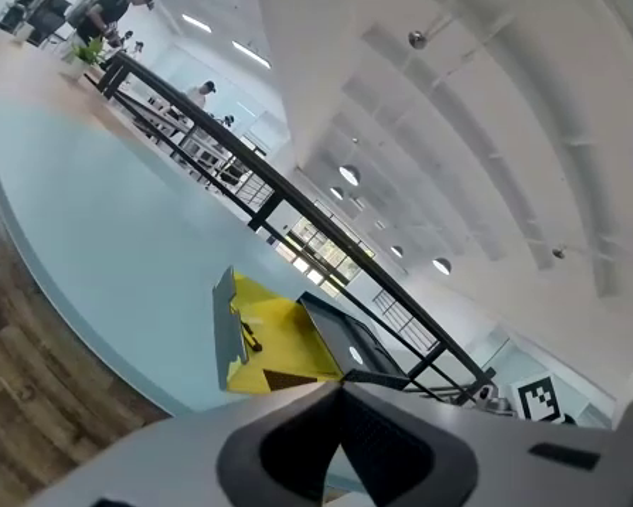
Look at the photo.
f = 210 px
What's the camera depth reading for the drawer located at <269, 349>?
About 0.31 m.
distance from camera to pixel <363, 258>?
Somewhere near 1.10 m.
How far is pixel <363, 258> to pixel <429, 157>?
Close to 3.77 m.
